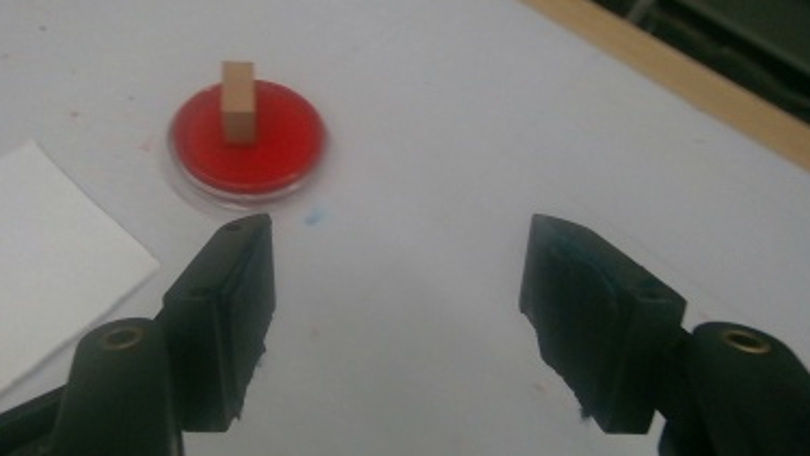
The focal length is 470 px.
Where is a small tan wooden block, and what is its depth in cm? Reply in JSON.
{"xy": [236, 109], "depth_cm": 21.6}
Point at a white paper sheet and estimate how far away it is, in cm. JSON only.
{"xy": [24, 262], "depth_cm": 20.0}
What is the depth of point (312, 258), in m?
0.223
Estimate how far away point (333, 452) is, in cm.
18.1
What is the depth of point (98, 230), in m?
0.213
